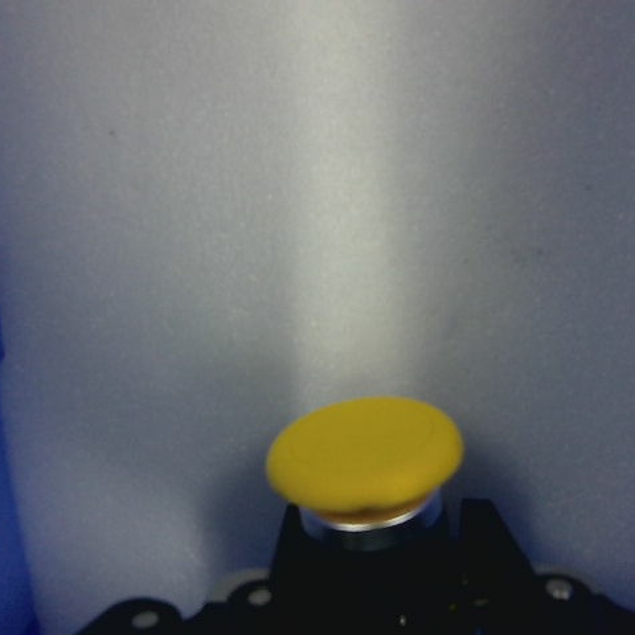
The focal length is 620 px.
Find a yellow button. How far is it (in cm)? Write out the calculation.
Position in the image: (369, 455)
Endpoints: (267, 475), (461, 438)
Size in pixels = sqrt((461 - 267)**2 + (475 - 438)**2) = 197 px
Actual size ~ 4.1 cm
Depth = focal length * actual size / size in pixels = 620 * 4.1 / 197 = 12.9 cm
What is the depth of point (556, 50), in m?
0.127
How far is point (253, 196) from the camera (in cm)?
13.6
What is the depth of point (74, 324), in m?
0.144
